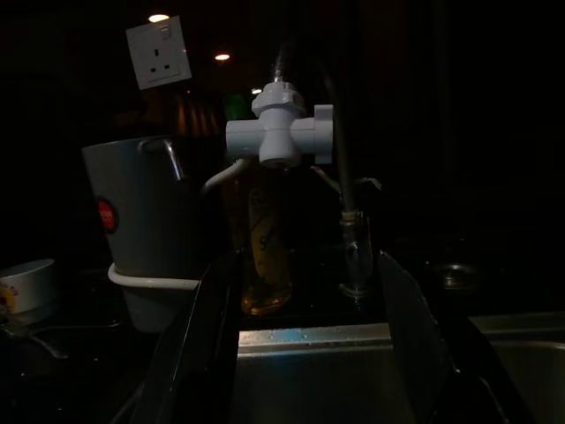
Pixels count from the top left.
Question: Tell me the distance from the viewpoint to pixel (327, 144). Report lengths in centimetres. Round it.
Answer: The camera is 27 centimetres from pixel (327, 144).

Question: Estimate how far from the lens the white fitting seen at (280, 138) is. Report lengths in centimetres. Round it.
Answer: About 27 centimetres from the camera.

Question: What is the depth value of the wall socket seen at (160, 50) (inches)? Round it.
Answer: Roughly 20 inches.

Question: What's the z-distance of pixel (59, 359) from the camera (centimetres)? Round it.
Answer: Maybe 43 centimetres.

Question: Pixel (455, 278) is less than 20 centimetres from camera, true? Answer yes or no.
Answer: no

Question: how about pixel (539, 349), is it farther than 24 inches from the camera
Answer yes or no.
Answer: no

